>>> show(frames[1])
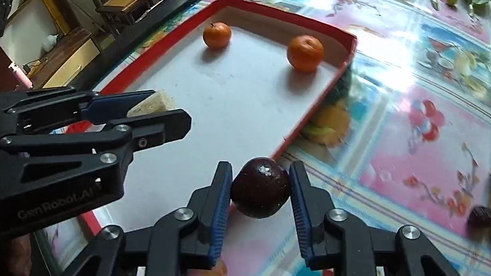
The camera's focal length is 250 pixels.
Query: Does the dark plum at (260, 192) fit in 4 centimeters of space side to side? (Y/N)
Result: Y
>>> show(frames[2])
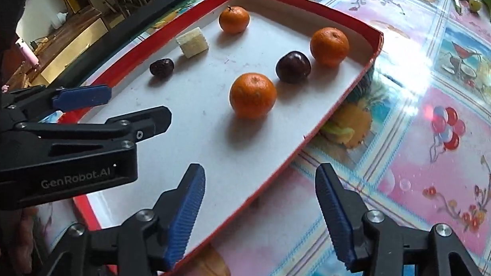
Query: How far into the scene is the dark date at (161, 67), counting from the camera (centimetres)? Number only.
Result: 24.2
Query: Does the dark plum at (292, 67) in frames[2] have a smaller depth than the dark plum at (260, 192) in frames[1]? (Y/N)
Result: N
